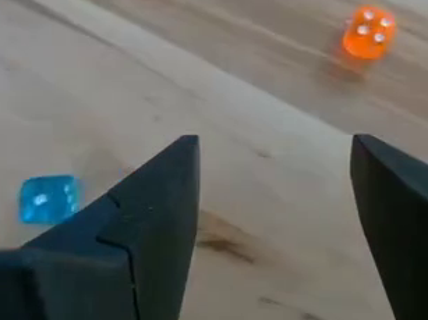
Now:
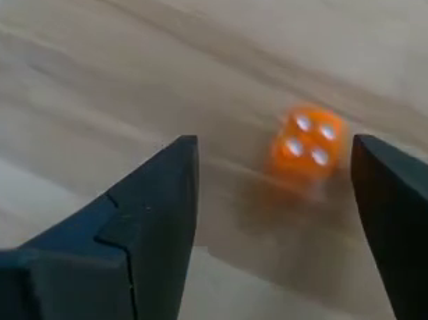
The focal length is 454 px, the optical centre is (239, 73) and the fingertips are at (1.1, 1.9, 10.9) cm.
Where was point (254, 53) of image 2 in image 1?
out of view
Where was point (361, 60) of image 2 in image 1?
out of view
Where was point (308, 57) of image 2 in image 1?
out of view
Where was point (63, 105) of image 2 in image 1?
[199, 3]
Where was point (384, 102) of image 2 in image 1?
[422, 17]
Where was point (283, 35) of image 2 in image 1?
out of view
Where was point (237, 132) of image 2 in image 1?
[319, 29]
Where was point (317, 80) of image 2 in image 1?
out of view
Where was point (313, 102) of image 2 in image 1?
[372, 12]
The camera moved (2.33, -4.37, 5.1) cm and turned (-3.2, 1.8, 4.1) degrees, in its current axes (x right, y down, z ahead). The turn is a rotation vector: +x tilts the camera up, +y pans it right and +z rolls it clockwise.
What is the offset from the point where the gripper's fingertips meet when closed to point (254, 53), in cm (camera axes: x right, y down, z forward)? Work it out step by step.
Match in image 1: out of view, so can't triangulate
Estimated depth ≈ 12.4 cm
Right of the camera = (x - centre x) * depth / focal length = (254 - 239) * 12.4 / 454 = 0.4 cm
Down from the camera = (y - centre y) * depth / focal length = (53 - 73) * 12.4 / 454 = -0.5 cm
From the fingertips = (right, down, depth) - fingertips = (0.4, -0.5, 12.4) - (1.1, 1.9, 10.9) = (-0.7, -2.4, 1.5) cm
Between the fingers? no
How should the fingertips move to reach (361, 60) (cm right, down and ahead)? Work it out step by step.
Match in image 1: out of view, so can't triangulate
Estimated depth ≈ 12.4 cm
Right of the camera = (x - centre x) * depth / focal length = (361 - 239) * 12.4 / 454 = 3.3 cm
Down from the camera = (y - centre y) * depth / focal length = (60 - 73) * 12.4 / 454 = -0.4 cm
From the fingertips = (right, down, depth) - fingertips = (3.3, -0.4, 12.4) - (1.1, 1.9, 10.9) = (2.2, -2.3, 1.5) cm
Between the fingers? no
